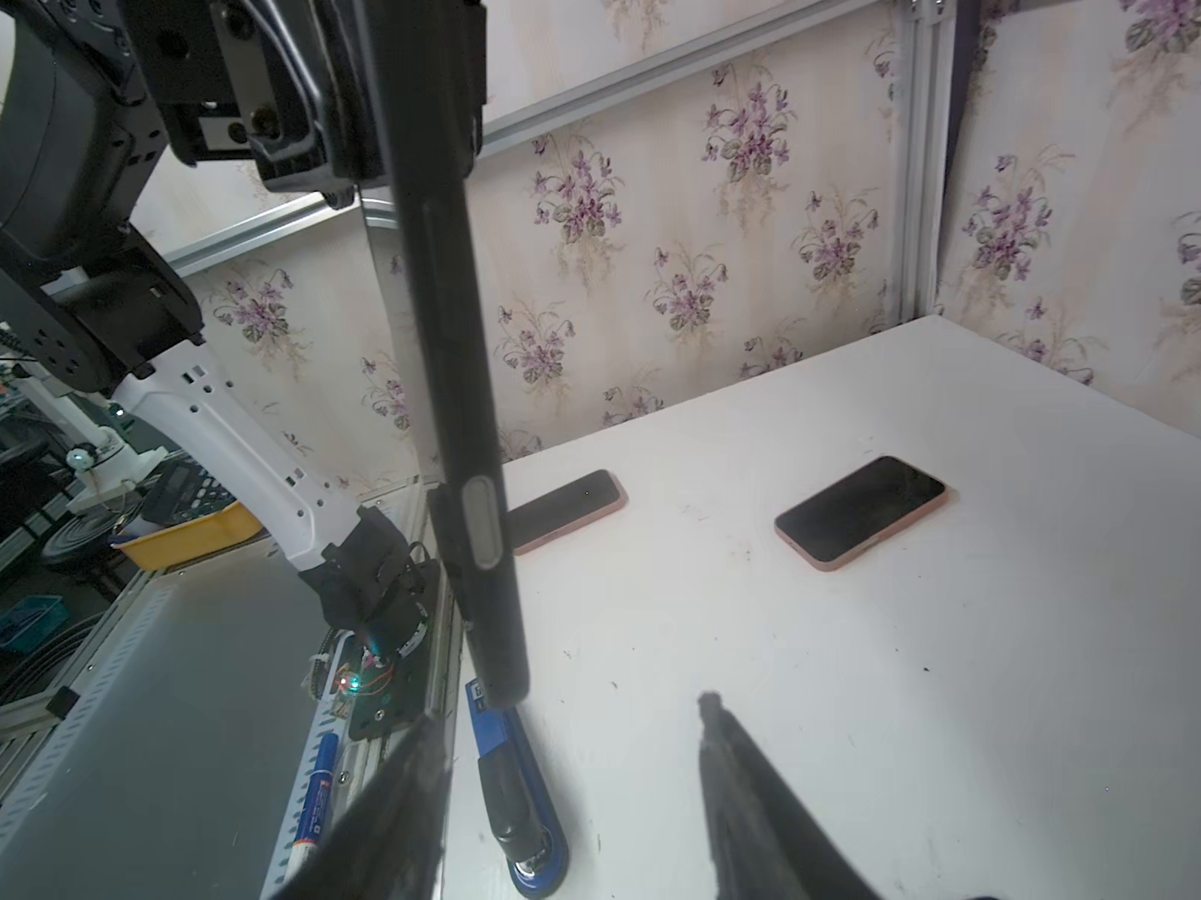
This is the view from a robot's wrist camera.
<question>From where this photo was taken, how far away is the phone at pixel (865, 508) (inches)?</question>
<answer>Depth: 19.1in.</answer>
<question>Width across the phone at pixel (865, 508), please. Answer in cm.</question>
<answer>7.2cm wide.</answer>
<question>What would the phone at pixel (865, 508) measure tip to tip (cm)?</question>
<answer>Around 15.1cm long.</answer>
